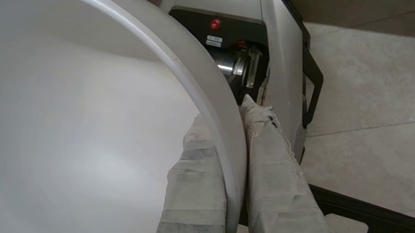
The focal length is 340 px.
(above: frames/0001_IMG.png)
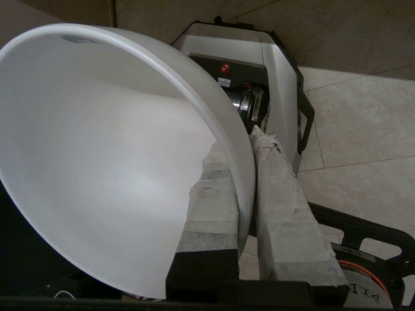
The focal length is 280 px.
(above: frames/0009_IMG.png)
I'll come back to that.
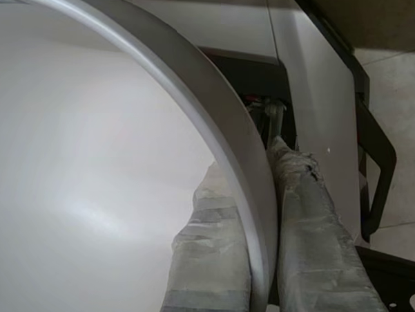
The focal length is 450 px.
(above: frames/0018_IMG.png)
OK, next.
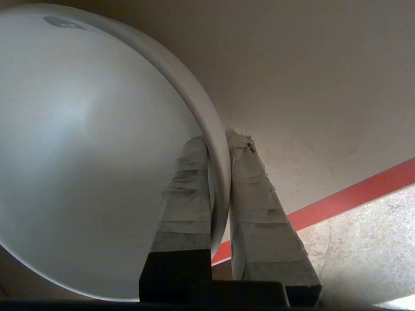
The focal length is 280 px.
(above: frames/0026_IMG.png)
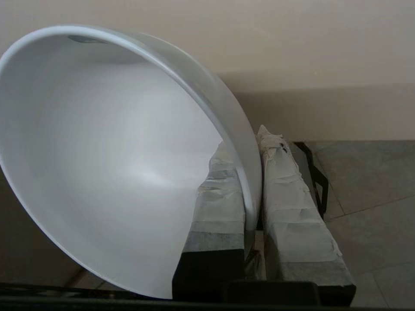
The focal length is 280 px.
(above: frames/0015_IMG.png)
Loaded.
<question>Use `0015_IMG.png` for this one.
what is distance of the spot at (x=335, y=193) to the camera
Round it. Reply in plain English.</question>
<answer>The spot at (x=335, y=193) has a depth from the camera of 1.15 m.</answer>
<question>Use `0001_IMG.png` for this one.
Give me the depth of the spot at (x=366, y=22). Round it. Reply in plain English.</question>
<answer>The camera sees the spot at (x=366, y=22) at a depth of 0.97 m.</answer>
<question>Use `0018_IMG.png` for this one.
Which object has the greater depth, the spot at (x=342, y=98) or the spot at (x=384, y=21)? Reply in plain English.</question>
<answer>Of the spot at (x=342, y=98) and the spot at (x=384, y=21), the one with the larger depth is the spot at (x=384, y=21).</answer>
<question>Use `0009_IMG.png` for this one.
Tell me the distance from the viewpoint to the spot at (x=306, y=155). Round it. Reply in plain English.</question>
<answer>The spot at (x=306, y=155) has a depth from the camera of 1.12 m.</answer>
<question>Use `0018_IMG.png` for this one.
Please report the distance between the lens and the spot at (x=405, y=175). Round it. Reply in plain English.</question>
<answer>Relative to the camera, the spot at (x=405, y=175) sits at a depth of 0.82 m.</answer>
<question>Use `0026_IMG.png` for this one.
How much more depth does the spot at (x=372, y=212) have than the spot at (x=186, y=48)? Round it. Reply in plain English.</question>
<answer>With the spot at (x=186, y=48) set to zero depth, the spot at (x=372, y=212) sits at 0.45 m.</answer>
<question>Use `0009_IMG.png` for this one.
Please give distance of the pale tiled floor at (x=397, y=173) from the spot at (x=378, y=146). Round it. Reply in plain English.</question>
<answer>The direct distance between the pale tiled floor at (x=397, y=173) and the spot at (x=378, y=146) works out to 0.13 m.</answer>
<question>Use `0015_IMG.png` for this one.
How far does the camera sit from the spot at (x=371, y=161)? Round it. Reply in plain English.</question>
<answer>By my estimate, the spot at (x=371, y=161) is 1.05 m from the camera.</answer>
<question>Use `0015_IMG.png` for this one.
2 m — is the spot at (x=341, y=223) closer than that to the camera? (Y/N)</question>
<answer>Y</answer>
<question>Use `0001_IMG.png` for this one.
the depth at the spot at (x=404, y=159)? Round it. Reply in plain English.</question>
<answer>Looking through the camera, the spot at (x=404, y=159) is about 1.07 m away.</answer>
